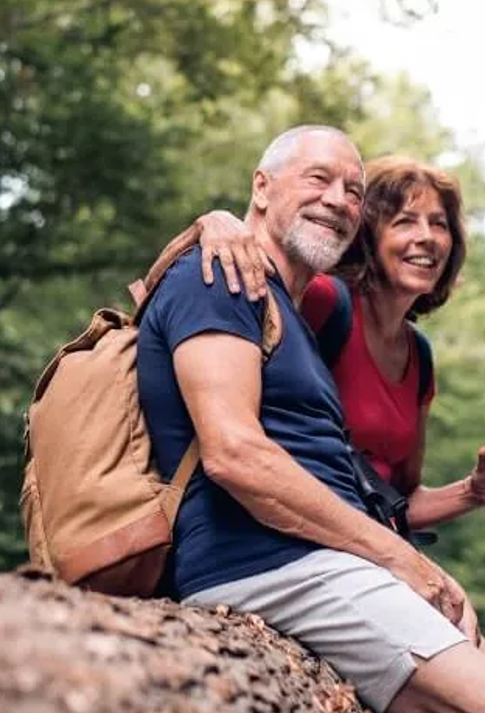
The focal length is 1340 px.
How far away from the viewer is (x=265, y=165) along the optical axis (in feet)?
11.9

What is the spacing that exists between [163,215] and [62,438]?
29.2 ft

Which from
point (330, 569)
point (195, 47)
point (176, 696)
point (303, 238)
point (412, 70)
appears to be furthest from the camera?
point (412, 70)

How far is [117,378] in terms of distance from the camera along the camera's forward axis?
312 cm

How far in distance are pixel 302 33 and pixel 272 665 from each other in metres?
10.5

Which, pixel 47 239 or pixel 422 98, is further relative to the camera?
pixel 422 98

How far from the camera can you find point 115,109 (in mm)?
11527

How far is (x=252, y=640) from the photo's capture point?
270 centimetres

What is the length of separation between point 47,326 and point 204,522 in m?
11.1

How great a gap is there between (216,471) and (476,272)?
1455 cm

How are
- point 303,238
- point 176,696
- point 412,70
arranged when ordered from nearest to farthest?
point 176,696 < point 303,238 < point 412,70

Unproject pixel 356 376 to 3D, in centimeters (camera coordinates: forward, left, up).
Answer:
(390, -33, -6)

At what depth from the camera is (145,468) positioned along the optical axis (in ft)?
9.99

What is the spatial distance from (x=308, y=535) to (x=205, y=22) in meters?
9.17

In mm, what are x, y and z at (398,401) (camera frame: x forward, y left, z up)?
(3968, -462, -133)

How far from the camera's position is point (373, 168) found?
4.16m

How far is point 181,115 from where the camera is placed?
14193mm

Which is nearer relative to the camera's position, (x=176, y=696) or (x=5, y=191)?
(x=176, y=696)

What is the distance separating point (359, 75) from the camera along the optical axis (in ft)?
49.1

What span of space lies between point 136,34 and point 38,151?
1.47 meters

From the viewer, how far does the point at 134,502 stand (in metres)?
2.97

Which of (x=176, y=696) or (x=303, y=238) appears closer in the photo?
(x=176, y=696)

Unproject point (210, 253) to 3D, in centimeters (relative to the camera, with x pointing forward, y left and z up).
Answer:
(312, 7, 24)
